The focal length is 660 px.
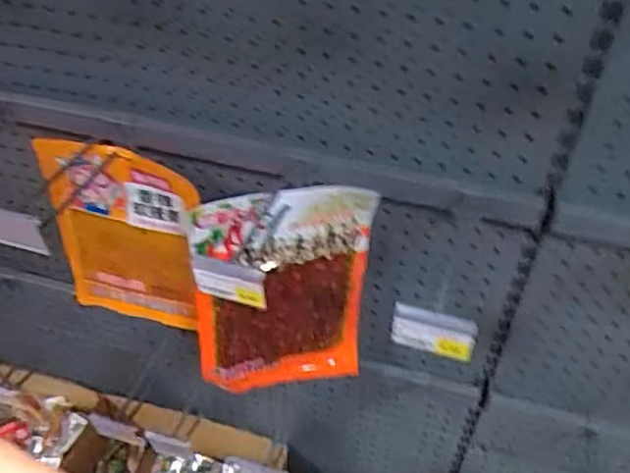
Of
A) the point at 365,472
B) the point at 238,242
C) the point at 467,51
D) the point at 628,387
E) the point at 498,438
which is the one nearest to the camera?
the point at 467,51

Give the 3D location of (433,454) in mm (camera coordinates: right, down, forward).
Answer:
(183, 338, 1027)

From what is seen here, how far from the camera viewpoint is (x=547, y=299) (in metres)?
0.745

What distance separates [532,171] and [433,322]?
8.73 inches

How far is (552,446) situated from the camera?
89.2 cm

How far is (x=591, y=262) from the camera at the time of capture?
684 mm

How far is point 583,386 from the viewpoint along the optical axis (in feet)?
2.687

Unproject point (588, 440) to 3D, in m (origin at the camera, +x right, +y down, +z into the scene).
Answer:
(0.350, 0.261, 0.850)

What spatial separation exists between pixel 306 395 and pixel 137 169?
1.505ft

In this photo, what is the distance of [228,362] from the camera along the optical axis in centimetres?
76.5

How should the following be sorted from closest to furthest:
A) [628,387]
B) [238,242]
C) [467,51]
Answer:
[467,51], [238,242], [628,387]

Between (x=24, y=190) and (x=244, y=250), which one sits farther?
(x=24, y=190)

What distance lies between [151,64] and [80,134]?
127 millimetres

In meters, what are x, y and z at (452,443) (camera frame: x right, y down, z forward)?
(0.205, 0.307, 0.986)

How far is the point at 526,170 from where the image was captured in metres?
0.640

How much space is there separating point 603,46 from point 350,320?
405 millimetres

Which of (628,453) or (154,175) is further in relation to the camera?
(628,453)

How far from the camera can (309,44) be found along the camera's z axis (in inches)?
24.04

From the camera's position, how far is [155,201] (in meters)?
0.745

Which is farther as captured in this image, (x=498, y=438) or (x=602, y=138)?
(x=498, y=438)

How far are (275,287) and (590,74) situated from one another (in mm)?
371

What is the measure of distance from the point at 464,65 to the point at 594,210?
7.71 inches

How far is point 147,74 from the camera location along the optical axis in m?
0.673
